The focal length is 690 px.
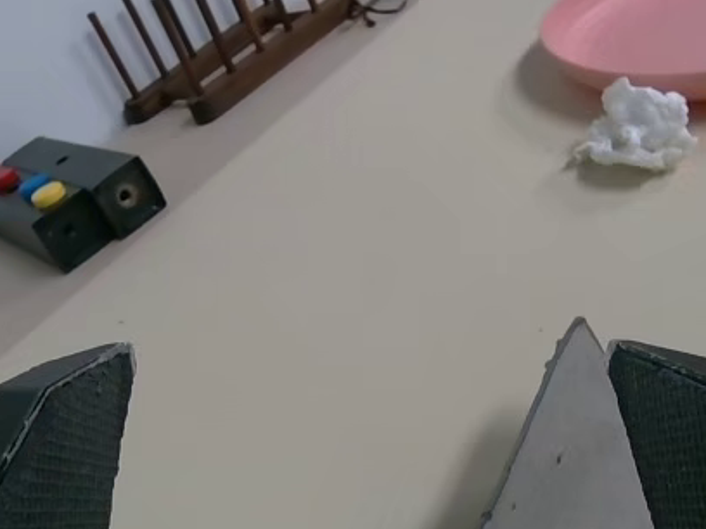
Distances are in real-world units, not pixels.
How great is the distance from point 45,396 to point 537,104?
1.153 feet

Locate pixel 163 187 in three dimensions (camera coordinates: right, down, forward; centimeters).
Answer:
(-13.4, -5.4, 47.8)

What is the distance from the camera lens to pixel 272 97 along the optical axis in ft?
1.79

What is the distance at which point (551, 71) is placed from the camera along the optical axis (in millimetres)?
407

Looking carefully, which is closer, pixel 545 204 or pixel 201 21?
pixel 545 204

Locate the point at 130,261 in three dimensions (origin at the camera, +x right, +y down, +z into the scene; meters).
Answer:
(-0.133, -0.001, 0.402)

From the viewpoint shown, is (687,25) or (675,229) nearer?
(675,229)

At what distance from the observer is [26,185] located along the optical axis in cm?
44.1

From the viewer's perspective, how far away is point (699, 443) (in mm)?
79

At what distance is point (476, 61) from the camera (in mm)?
457

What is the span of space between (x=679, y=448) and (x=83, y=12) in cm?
61.6

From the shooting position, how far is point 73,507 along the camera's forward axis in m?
0.07

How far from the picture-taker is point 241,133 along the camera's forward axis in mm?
507

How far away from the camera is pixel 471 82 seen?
0.43m

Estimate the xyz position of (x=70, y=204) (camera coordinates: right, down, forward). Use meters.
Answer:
(-0.176, -0.037, 0.416)

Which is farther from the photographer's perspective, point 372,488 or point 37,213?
point 37,213

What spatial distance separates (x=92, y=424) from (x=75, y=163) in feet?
1.38

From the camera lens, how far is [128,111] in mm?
614

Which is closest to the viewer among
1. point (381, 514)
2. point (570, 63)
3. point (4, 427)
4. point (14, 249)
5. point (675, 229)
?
point (4, 427)

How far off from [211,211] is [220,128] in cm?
13.9

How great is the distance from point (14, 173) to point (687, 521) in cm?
49.7

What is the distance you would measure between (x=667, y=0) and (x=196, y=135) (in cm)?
33.4

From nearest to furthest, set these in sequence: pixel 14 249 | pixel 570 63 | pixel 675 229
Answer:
pixel 675 229, pixel 570 63, pixel 14 249
